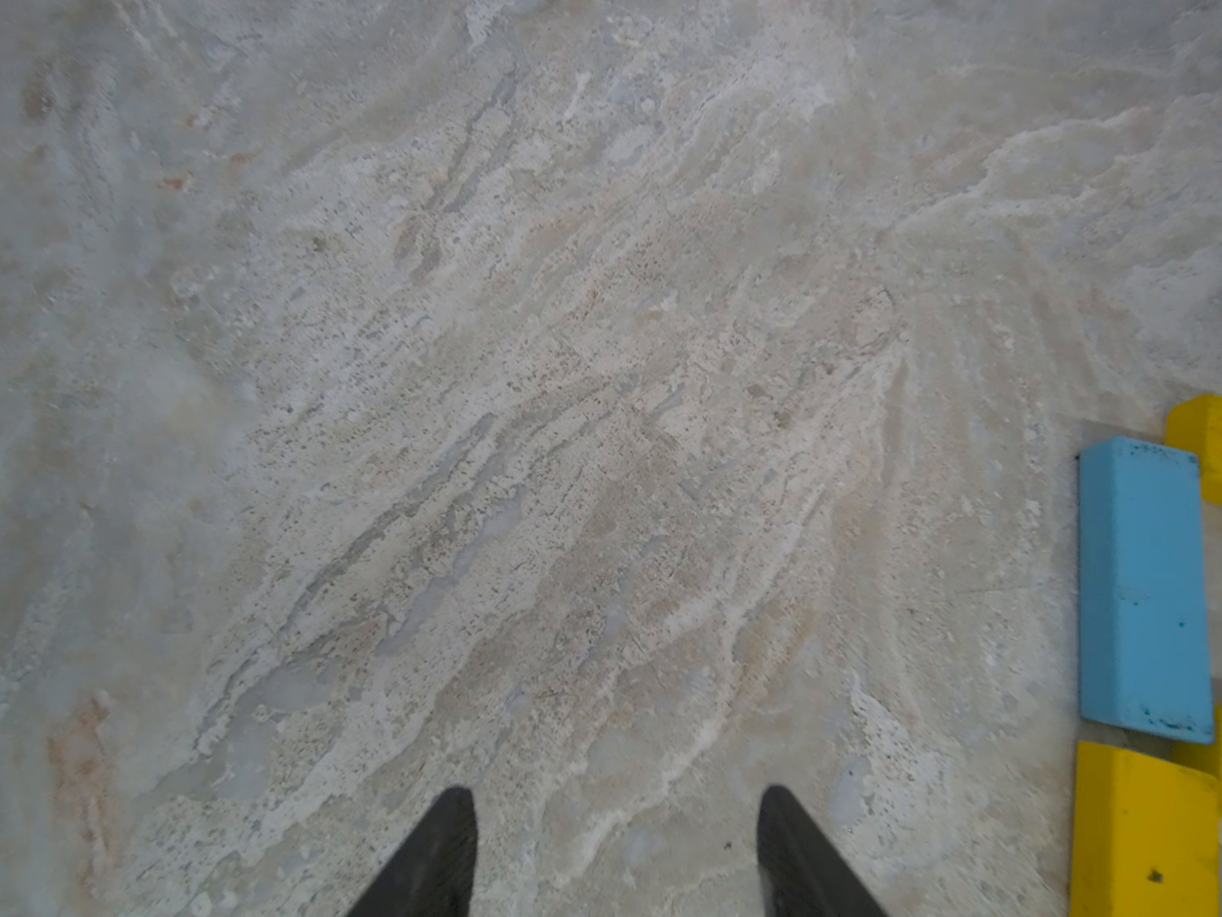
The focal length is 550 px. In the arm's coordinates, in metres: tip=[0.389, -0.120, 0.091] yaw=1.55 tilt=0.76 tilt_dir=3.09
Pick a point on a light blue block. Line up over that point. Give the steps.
Light blue block: at (1142, 534)
Where the gripper would land: (612, 747)
Gap right in the picture ≈ 0.171 m
Gap up in the picture ≈ 0.060 m
Picture right, in the arm's axes = (cos(yaw), sin(yaw)) = (cos(1.55), sin(1.55)) = (0.021, 1.000)
Picture up, in the arm's axes = (-sin(yaw), cos(yaw)) = (-1.000, 0.021)
Move = gap right · picture right + gap up · picture up = 0.171 · (0.021, 1.000) + 0.060 · (-1.000, 0.021) = (-0.056, 0.172) m
Target = tip + move = (0.389, -0.120) + (-0.056, 0.172) = (0.333, 0.052) m
Distance to move = √((-0.056)² + 0.172²) = 0.181 m
Lined up to begin with (within 0.02 m)? 0.181 ≥ 0.02, so no
